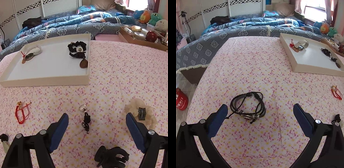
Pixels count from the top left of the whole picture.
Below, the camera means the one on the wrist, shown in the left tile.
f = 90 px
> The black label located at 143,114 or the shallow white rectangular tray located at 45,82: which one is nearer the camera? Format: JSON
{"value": "black label"}
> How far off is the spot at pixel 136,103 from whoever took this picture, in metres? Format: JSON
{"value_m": 0.161}
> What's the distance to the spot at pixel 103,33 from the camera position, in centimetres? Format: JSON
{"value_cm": 60.2}
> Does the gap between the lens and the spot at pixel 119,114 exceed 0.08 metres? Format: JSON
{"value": true}
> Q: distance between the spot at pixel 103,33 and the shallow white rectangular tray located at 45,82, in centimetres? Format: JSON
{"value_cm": 58.4}
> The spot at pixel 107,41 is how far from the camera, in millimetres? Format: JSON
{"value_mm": 345}
